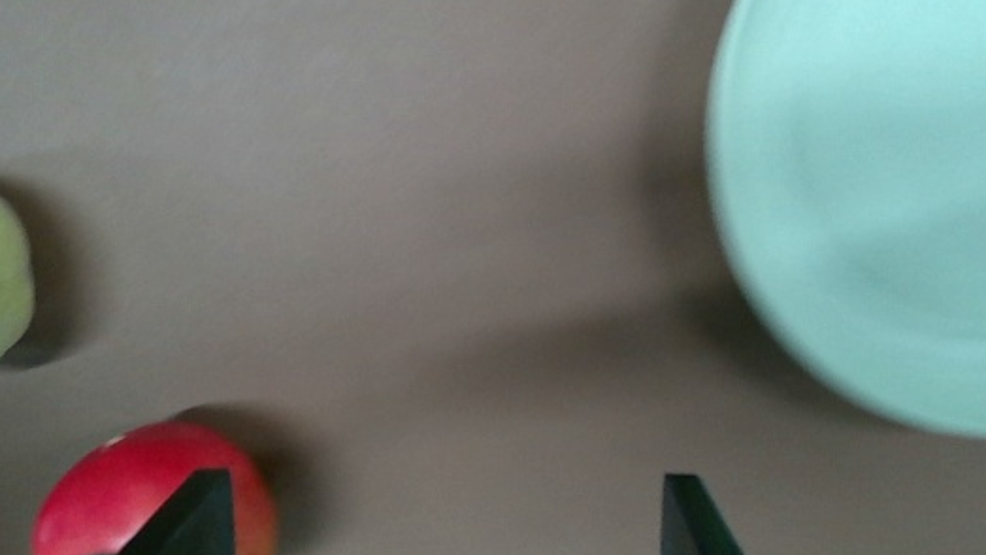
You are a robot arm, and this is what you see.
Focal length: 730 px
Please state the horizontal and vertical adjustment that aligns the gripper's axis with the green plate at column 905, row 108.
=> Right 159mm, up 89mm.
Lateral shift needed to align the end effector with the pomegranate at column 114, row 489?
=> Left 118mm.
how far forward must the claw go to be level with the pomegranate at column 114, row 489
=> Around 75mm.
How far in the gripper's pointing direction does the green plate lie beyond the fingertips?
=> Around 111mm.
